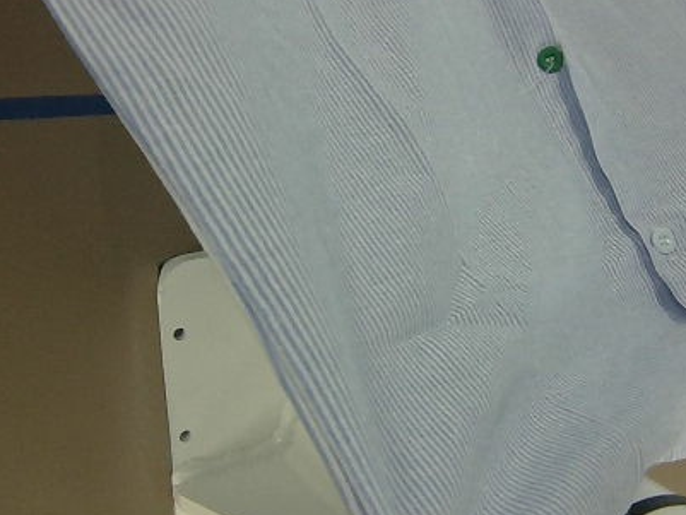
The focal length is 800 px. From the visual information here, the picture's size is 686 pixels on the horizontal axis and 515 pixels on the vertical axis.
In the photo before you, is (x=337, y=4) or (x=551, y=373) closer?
(x=551, y=373)

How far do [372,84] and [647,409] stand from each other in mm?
146

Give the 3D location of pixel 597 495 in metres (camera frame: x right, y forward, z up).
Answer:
(0.079, 0.246, -0.073)

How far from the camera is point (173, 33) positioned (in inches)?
8.76

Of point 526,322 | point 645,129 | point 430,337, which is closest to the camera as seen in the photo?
point 430,337

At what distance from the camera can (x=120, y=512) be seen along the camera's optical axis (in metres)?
0.442

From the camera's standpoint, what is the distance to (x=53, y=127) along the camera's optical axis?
0.375 m

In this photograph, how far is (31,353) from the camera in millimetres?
398

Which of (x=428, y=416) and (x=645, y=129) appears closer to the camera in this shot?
(x=428, y=416)

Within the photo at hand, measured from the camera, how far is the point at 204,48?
22.5 centimetres

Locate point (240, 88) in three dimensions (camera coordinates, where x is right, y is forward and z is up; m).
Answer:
(-0.029, 0.224, 0.048)

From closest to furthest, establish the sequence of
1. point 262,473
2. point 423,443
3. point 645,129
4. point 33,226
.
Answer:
point 423,443 < point 645,129 < point 33,226 < point 262,473

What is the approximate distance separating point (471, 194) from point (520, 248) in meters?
0.027

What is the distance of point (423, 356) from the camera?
0.798 feet

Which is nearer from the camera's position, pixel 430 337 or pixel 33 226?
pixel 430 337

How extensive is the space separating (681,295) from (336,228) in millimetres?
141

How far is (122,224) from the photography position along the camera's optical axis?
1.323ft

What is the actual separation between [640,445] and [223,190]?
0.160 m

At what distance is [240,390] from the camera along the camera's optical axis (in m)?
0.454

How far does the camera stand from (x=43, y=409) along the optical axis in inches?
16.08

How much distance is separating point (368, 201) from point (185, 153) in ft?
0.234

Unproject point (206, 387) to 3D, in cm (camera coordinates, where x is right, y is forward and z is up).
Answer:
(-7.5, 44.5, -7.2)

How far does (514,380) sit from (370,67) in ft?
0.393
